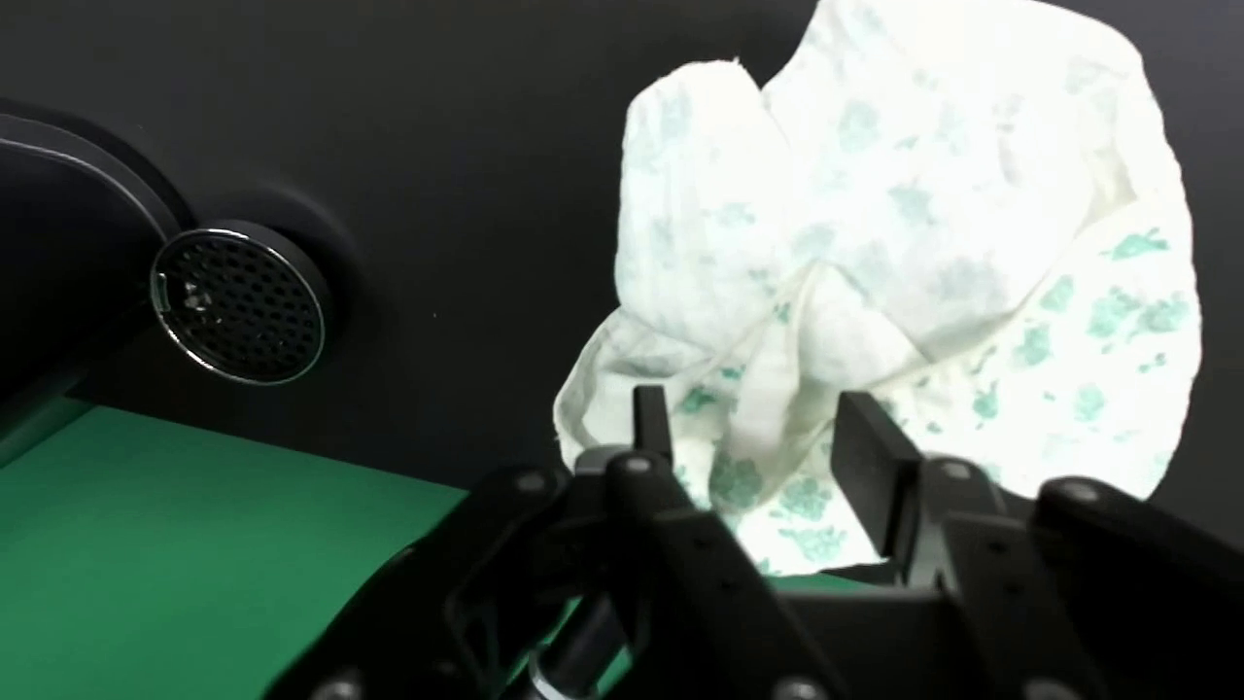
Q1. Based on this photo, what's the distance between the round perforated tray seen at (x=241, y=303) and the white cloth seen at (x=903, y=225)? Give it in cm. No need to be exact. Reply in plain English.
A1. Measured point to point, the round perforated tray seen at (x=241, y=303) and the white cloth seen at (x=903, y=225) are 32 cm apart.

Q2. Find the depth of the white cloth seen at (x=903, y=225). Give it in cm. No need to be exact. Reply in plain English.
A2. Measured from the camera, the white cloth seen at (x=903, y=225) is 18 cm away.

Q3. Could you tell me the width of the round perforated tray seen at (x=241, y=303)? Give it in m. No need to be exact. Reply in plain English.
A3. The round perforated tray seen at (x=241, y=303) has a width of 0.09 m.

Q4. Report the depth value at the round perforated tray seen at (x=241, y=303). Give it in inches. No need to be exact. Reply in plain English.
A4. Seen from the camera, the round perforated tray seen at (x=241, y=303) lies at a depth of 14 in.

